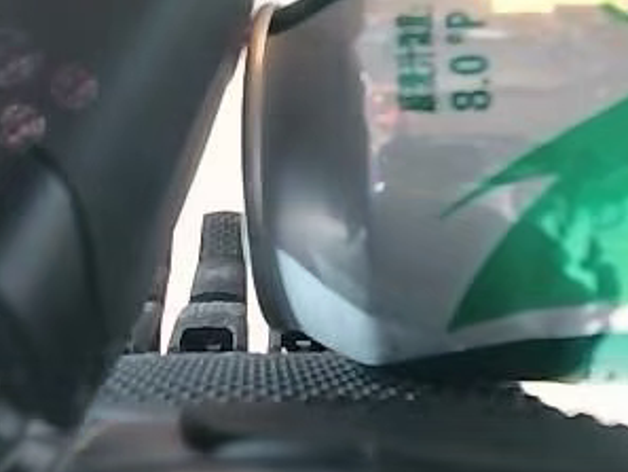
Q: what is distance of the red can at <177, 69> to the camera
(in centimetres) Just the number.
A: red can not found
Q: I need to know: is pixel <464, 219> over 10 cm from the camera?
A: no
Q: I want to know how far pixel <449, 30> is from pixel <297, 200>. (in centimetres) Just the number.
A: 2.7
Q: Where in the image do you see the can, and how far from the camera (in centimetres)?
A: <610, 161>, 7.4 cm
